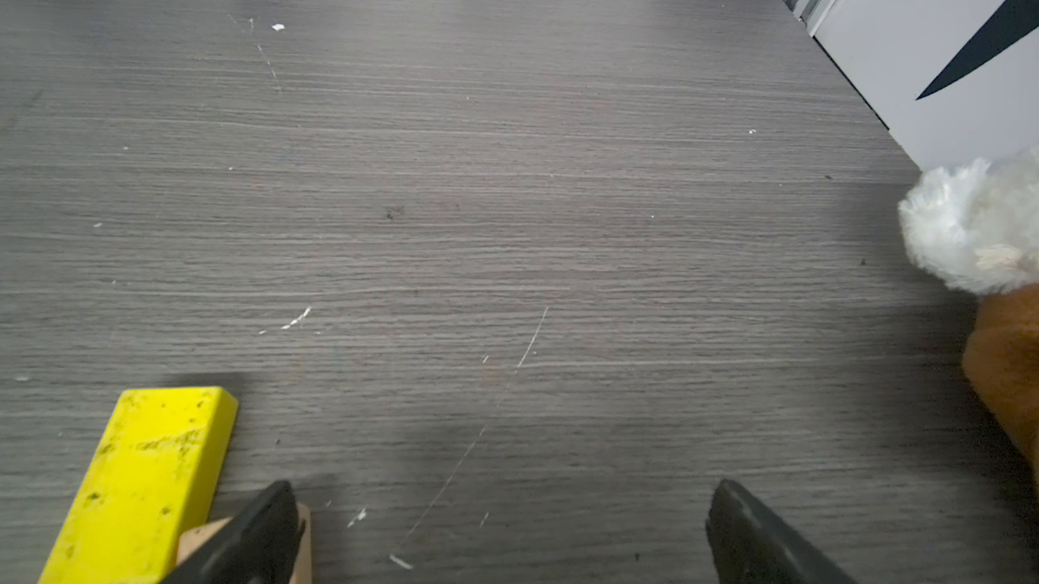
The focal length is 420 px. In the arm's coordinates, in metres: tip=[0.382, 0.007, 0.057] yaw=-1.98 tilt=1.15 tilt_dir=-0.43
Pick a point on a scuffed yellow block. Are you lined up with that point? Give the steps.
Scuffed yellow block: pixel (132, 499)
Spot straight below the gripper: (508, 535)
Offset right in the image ≈ -0.105 m
Offset up in the image ≈ 0.003 m
Image right, in the arm's axes = (cos(yaw), sin(yaw)) = (cos(-1.98), sin(-1.98)) = (-0.398, -0.917)
Image up, in the arm's axes = (-sin(yaw), cos(yaw)) = (0.917, -0.398)
Move = offset right × image right + offset up × image up = -0.105 × (-0.398, -0.917) + 0.003 × (0.917, -0.398) = (0.045, 0.095) m
Target = tip + move = (0.382, 0.007) + (0.045, 0.095) = (0.427, 0.102) m
Length of the move = √(0.045² + 0.095²) = 0.105 m
Lined up (within 0.02 m)? 0.105 ≥ 0.02, so no
